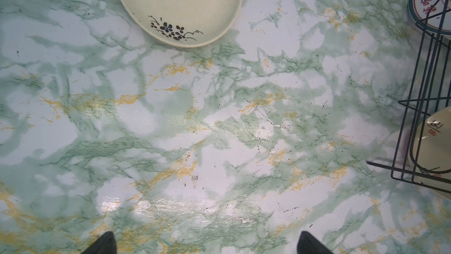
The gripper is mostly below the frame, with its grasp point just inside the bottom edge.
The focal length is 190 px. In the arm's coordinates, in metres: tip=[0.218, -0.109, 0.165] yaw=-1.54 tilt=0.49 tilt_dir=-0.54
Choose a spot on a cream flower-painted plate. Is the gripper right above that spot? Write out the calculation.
Cream flower-painted plate: pixel (181, 8)
Spot straight below the gripper: (170, 170)
Error right in the image ≈ 0.016 m
Error up in the image ≈ 0.191 m
Image right, in the arm's axes = (cos(yaw), sin(yaw)) = (cos(-1.54), sin(-1.54)) = (0.031, -1.000)
Image up, in the arm's axes = (-sin(yaw), cos(yaw)) = (1.000, 0.031)
Move = error right * image right + error up * image up = 0.016 * (0.031, -1.000) + 0.191 * (1.000, 0.031) = (0.191, -0.010) m
Target = tip + move = (0.218, -0.109) + (0.191, -0.010) = (0.409, -0.119) m
Length of the move = sqrt(0.191^2 + (-0.010)^2) = 0.191 m
Lined up (within 0.02 m)? 0.191 >= 0.02, so no
